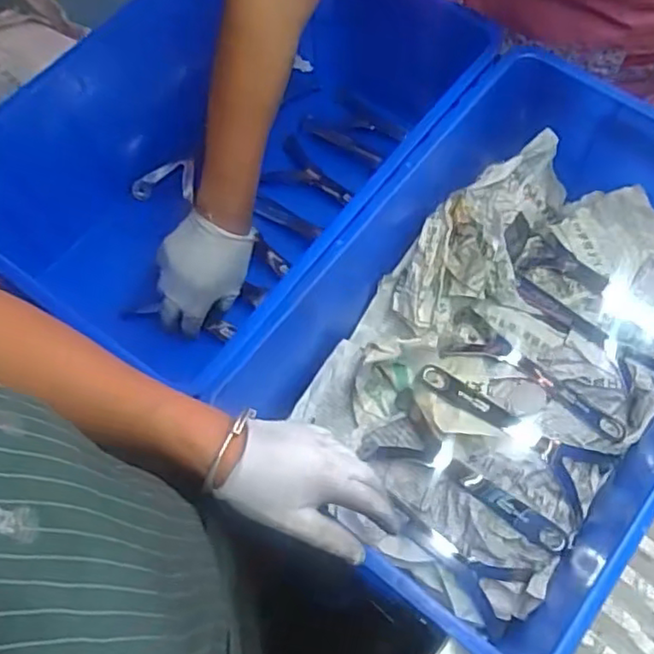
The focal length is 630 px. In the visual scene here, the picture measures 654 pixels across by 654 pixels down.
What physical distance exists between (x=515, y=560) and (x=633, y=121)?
0.459m

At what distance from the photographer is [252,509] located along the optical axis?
42.1cm

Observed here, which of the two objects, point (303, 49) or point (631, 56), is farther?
point (303, 49)

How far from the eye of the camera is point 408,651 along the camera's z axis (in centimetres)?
106.3

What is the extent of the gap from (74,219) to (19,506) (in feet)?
1.954

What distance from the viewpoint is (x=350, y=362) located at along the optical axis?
666 millimetres

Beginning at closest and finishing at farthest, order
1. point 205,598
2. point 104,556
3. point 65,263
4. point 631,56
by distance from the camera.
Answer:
point 104,556 → point 205,598 → point 631,56 → point 65,263

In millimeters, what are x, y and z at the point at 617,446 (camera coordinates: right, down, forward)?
(302, 124, 619)

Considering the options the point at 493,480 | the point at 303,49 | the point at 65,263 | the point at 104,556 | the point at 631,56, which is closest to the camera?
the point at 104,556

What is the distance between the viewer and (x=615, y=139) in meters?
0.662

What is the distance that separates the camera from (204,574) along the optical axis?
1.268ft

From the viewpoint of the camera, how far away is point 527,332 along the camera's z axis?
0.661 meters

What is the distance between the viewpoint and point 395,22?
0.769m

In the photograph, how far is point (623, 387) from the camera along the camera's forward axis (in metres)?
0.627

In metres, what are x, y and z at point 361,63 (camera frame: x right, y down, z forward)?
(0.049, -0.345, 0.855)

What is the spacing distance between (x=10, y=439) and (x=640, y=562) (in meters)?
0.525

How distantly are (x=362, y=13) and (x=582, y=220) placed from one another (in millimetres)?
365

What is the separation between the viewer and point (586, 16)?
64.2cm

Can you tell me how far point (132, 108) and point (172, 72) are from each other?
6.6 cm

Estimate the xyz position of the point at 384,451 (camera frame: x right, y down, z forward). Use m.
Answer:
(0.059, 0.126, 0.624)

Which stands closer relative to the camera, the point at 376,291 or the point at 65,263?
the point at 376,291

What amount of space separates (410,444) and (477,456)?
0.068 meters

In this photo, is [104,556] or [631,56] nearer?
[104,556]
